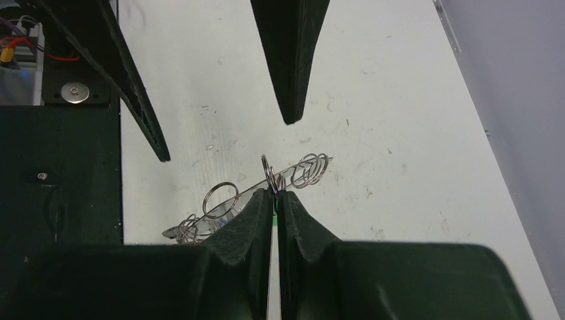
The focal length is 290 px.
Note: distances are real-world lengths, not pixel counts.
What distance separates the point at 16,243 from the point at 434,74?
74.4cm

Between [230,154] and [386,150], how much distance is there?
0.277 m

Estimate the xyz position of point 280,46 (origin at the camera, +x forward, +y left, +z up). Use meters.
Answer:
(0.136, 0.000, 0.053)

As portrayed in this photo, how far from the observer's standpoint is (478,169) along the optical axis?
0.580 meters

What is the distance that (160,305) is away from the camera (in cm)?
2.9

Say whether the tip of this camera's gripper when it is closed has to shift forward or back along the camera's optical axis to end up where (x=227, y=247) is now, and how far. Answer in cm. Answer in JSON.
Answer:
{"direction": "back", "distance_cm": 7.5}

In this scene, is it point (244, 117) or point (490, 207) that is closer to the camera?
point (244, 117)

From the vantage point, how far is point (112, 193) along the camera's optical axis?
0.335 m

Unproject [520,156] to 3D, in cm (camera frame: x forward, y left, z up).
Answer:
(60.6, -51.0, 0.7)

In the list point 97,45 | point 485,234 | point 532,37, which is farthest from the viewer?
point 532,37

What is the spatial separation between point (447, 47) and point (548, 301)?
0.559 meters

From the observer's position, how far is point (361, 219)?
1.455ft

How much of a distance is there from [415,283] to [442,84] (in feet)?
2.326

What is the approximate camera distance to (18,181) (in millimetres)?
304

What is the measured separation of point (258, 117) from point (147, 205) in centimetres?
19.6

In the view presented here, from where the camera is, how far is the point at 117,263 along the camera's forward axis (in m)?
0.032

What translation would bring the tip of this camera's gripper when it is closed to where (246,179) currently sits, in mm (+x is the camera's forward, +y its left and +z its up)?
(251, 43, -9)

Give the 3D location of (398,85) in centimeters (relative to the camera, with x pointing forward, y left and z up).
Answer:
(57.4, -23.5, 14.9)

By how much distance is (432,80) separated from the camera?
2.036ft

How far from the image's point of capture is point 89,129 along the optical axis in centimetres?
34.6

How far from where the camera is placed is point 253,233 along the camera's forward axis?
87 mm

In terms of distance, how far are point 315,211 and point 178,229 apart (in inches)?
7.43

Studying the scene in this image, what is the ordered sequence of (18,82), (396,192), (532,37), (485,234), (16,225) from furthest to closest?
(532,37)
(485,234)
(396,192)
(18,82)
(16,225)

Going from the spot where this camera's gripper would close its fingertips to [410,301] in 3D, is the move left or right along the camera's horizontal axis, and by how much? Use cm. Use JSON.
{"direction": "right", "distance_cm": 1.6}

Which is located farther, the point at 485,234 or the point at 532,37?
the point at 532,37

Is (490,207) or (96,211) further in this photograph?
(490,207)

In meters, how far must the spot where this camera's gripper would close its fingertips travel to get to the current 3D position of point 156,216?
0.249
